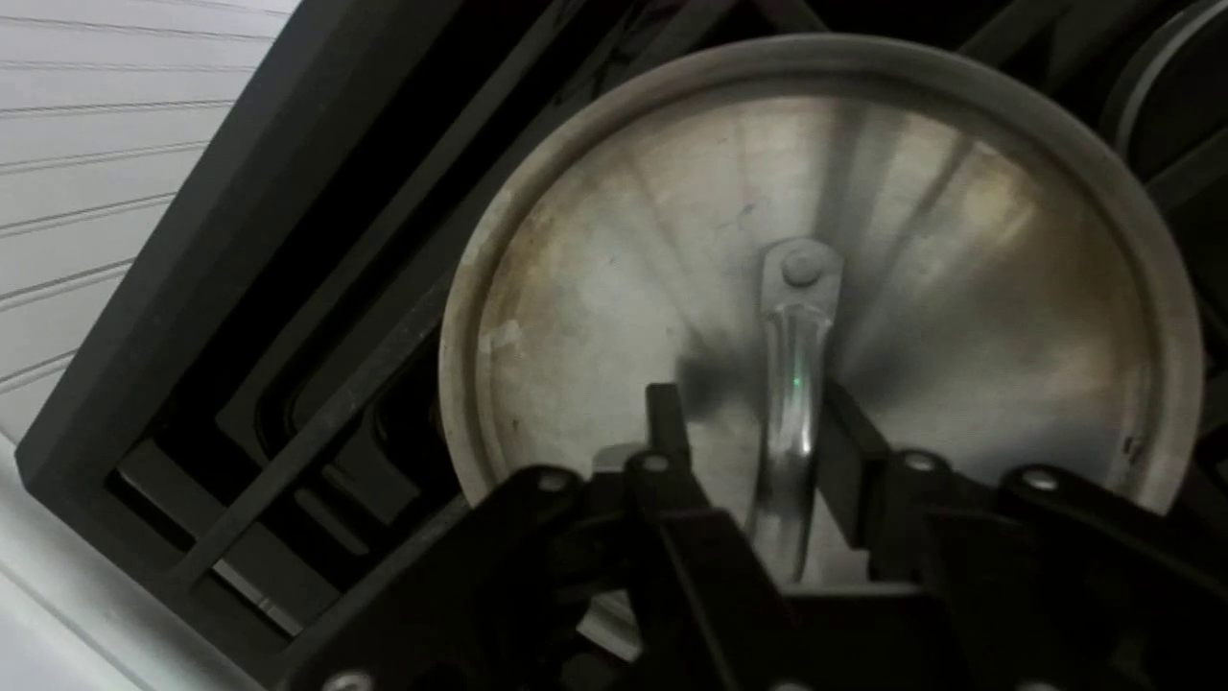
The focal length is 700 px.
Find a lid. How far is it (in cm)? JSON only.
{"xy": [855, 142], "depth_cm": 16.0}
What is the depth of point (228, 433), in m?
0.293
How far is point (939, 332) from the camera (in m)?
0.168
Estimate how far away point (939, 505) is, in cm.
10.9
